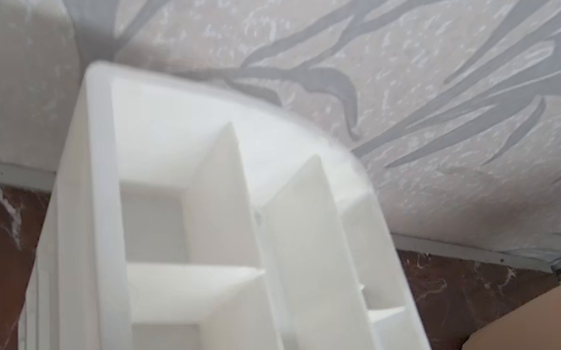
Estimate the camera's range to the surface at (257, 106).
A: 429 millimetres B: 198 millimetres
B
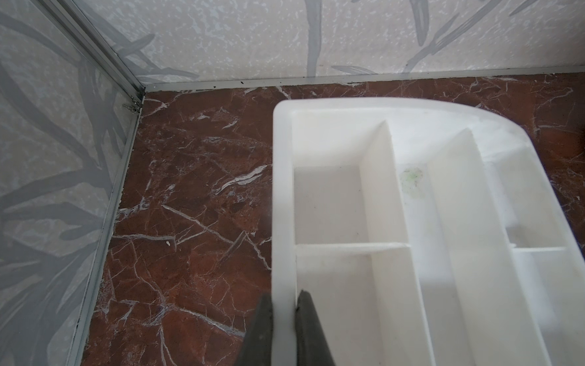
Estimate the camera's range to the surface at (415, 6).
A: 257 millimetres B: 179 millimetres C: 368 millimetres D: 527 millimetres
C
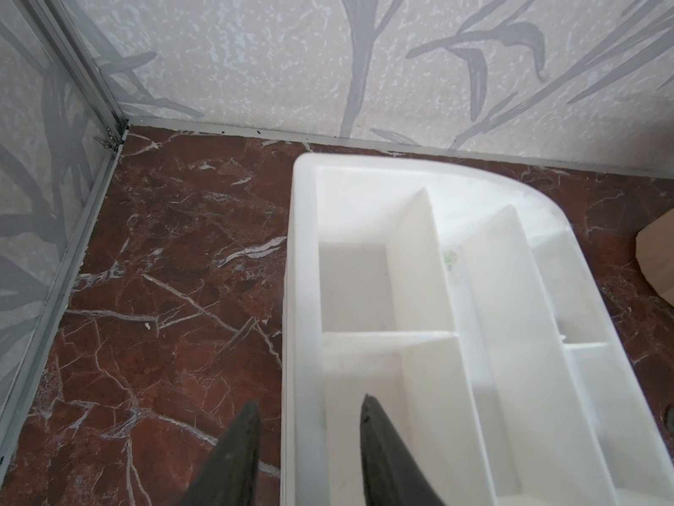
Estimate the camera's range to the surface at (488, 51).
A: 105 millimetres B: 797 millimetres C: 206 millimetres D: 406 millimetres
D
